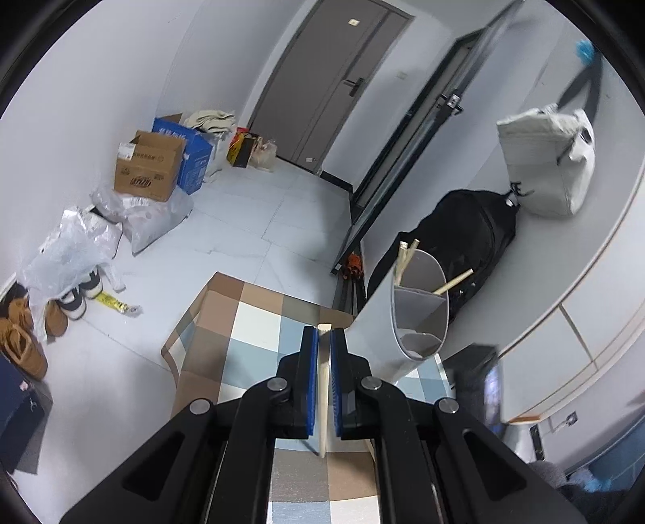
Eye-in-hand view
Of the single pale chopstick at (323, 387) and the spot at pixel (317, 306), which has the smaller depth?
the single pale chopstick at (323, 387)
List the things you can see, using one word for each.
Gripper, sticks, holder, tablecloth, boxes, bags, shoes, backpack, door, floor
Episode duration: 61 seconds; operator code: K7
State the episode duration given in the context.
61 seconds
Note to self: check how much farther the spot at pixel (145, 308) is from the camera than the white utensil holder at (419, 306). Report lengths in meters.
0.332 metres
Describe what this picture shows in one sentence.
A black two-fingered gripper holds a pale wooden stick above a checkered surface beside a holder with more sticks, in a white-tiled room with bags, boxes and shoes along the wall.
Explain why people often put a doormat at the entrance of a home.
A doormat catches dirt and moisture from shoes so the floor inside stays cleaner.
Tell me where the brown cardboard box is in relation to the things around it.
The brown cardboard box is next to a blue box and on top of a plastic bag.
